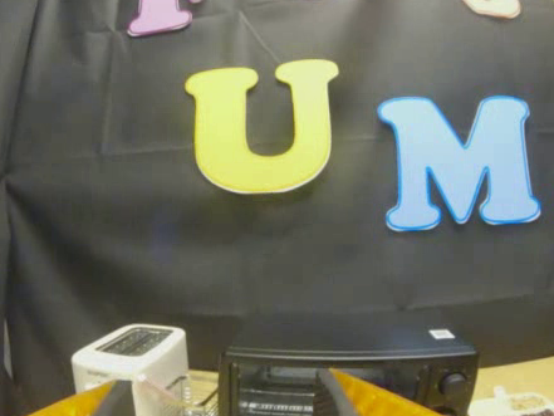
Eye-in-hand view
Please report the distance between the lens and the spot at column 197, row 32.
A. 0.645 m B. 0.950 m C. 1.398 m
B
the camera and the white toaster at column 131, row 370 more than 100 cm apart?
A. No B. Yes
A
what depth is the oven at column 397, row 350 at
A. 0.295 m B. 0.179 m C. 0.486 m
C
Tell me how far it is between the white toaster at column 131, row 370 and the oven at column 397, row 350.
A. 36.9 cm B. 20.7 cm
A
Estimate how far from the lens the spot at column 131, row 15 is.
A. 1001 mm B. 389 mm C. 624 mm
A
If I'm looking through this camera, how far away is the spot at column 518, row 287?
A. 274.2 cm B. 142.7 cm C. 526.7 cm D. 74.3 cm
D
